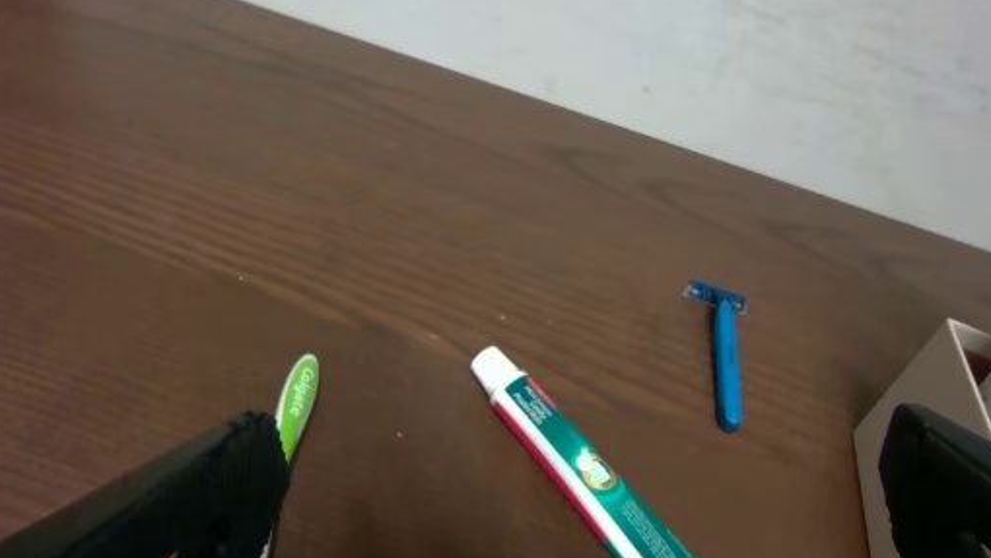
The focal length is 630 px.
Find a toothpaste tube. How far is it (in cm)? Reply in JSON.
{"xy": [626, 525], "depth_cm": 25.2}
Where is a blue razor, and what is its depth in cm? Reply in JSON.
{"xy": [729, 302], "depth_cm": 40.2}
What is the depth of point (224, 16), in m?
0.563
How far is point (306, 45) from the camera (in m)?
0.560
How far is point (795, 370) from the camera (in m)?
0.390
